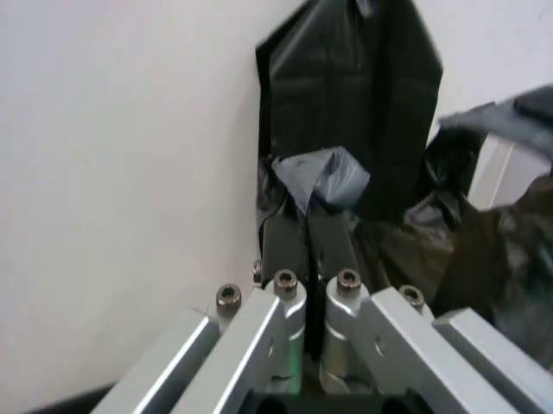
What's the length of the vector from the spot at pixel 36,258 to the spot at pixel 179,180?
1) 0.376 metres
2) 0.197 metres
3) 0.717 metres

2

What is the distance between the spot at pixel 326,35 and the spot at pixel 136,52, measured point to point?
1) 0.241 metres
2) 0.352 metres
3) 0.165 metres

1

Estimate the real-world distance between the spot at pixel 529,140 and the spot at pixel 526,33.
1) 0.109 metres
2) 0.535 metres
3) 0.315 metres
4) 0.186 metres

2

Now determine: the spot at pixel 526,33 or the spot at pixel 179,180, which is farther from the camera?
1) the spot at pixel 179,180
2) the spot at pixel 526,33

2

